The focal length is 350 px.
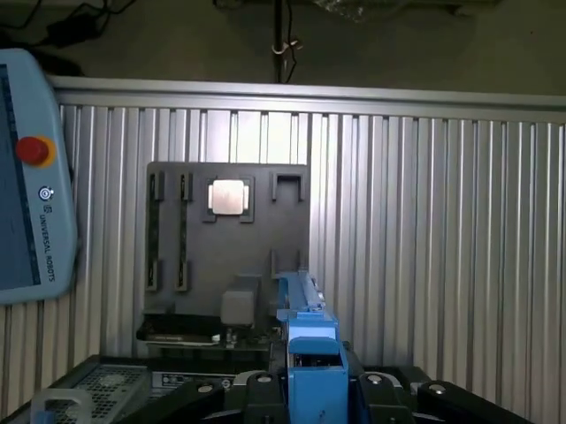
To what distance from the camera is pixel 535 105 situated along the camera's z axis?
0.46m

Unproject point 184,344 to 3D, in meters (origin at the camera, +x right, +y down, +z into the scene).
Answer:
(-0.103, 0.135, 0.364)

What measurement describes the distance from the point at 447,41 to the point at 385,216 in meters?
1.20

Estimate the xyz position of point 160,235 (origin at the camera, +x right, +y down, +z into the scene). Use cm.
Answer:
(-15.2, 2.4, 43.3)

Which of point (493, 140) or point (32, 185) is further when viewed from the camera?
point (493, 140)

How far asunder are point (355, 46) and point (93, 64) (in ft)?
3.18

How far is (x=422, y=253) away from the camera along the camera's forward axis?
1.475ft

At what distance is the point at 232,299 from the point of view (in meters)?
0.30

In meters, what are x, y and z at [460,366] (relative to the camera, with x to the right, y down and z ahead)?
(0.232, 0.196, 0.449)

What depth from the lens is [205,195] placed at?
429mm

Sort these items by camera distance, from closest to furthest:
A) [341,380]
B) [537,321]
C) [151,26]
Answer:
[341,380] → [537,321] → [151,26]

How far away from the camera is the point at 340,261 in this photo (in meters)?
0.45

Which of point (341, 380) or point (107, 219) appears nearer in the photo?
point (341, 380)

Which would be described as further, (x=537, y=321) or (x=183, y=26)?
(x=183, y=26)

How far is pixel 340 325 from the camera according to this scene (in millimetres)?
445

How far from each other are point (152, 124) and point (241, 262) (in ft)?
0.69

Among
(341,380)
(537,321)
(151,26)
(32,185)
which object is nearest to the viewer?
(341,380)

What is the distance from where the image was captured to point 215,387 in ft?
0.30

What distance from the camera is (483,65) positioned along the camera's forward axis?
1.32 metres

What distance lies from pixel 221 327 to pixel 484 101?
1.447ft

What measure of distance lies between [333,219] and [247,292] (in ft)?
0.59

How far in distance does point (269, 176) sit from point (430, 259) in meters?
0.24

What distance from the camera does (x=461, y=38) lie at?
132.0cm
